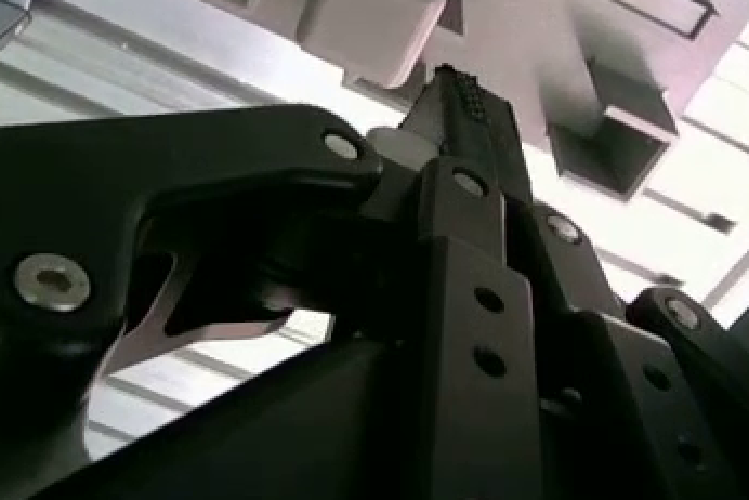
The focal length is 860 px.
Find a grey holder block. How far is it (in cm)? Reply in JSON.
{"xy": [613, 161], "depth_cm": 35.3}
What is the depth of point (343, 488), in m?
0.073
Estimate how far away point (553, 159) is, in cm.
38.3
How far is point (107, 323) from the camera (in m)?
0.076
